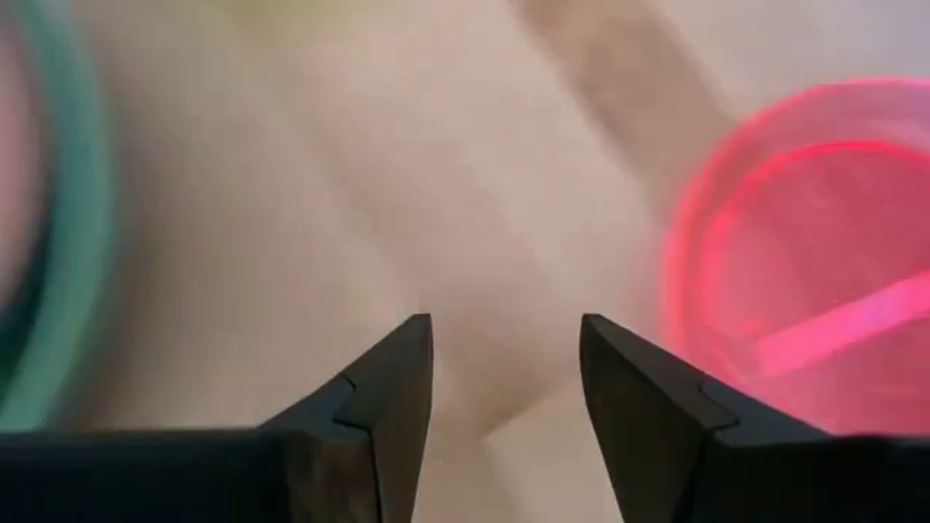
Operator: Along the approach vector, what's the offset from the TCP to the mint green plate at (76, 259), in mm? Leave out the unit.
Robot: 40
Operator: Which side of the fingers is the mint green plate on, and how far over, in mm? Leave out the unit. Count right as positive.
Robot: -131
